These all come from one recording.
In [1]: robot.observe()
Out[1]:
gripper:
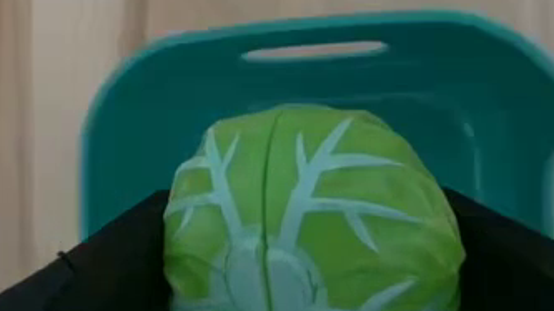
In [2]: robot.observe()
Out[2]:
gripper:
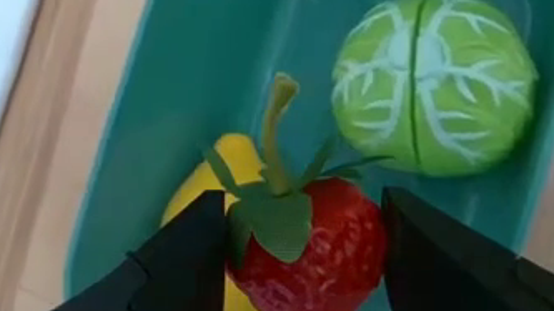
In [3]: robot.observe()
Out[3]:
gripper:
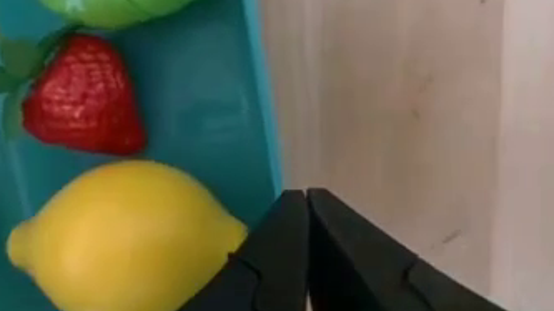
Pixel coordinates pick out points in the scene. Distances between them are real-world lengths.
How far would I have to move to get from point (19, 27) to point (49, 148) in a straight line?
~4 centimeters.

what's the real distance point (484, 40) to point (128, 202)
~10 centimeters.

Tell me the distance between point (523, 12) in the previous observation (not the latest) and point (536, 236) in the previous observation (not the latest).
~7 centimeters.

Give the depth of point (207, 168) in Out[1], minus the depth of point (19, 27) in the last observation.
-7 centimeters.

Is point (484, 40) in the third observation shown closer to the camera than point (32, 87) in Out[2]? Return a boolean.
True

